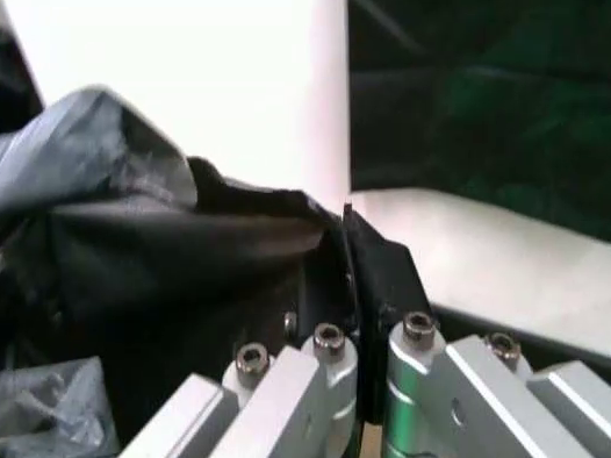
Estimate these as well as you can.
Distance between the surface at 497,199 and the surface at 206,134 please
Estimated: 40.5 cm.
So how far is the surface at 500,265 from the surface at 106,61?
Approximately 61.6 cm.
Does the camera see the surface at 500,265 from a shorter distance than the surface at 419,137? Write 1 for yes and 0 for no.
0
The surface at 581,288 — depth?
Its depth is about 44.4 cm.
